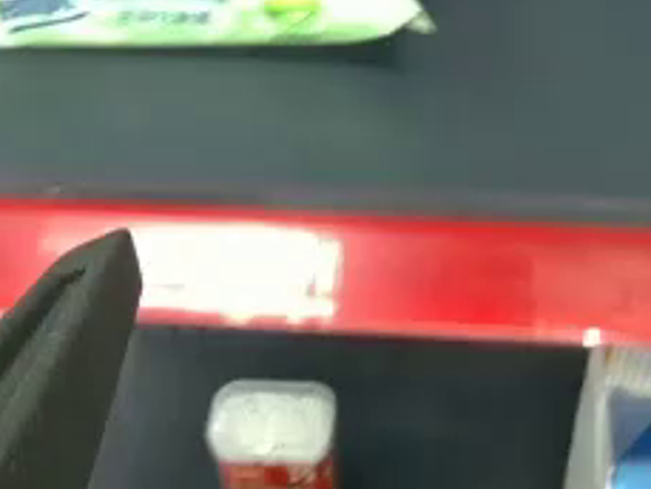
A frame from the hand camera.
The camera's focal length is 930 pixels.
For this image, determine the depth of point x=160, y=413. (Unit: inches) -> 29.6 inches.
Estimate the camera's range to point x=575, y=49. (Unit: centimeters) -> 36.9 centimeters.
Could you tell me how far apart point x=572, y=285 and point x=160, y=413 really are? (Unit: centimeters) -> 51.1 centimeters.
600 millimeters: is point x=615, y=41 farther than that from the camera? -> No.
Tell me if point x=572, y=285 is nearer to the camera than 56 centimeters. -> Yes.
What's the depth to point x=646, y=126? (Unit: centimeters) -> 33.3 centimeters.
